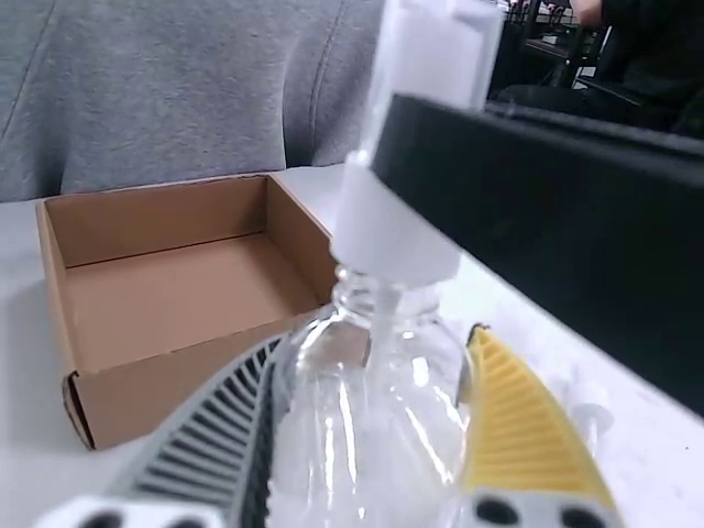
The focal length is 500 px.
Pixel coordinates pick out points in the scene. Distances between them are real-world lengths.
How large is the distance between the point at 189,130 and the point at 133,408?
0.988 ft

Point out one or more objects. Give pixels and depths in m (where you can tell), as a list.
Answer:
- clear bottle (374, 418)
- box (155, 215): 0.438 m

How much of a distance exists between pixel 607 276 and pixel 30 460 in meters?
0.307

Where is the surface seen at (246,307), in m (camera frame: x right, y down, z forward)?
(-0.085, 0.032, 0.396)

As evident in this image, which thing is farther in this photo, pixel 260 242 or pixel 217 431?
pixel 260 242

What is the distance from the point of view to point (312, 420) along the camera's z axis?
10.7cm

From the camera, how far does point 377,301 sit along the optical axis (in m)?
0.110

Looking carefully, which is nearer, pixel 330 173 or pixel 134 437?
pixel 134 437

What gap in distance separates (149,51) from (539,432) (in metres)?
0.458

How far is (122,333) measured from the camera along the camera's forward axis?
36.5 cm

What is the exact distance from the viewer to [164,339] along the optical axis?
36.3cm

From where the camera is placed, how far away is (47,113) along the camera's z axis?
16.84 inches

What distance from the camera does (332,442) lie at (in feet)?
0.348

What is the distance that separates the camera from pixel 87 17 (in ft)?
1.322

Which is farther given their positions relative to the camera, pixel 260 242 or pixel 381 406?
pixel 260 242

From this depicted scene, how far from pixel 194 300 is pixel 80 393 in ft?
0.493

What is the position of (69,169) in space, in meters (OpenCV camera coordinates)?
(-0.267, -0.091, 0.470)

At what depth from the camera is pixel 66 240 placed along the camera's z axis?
0.415 m
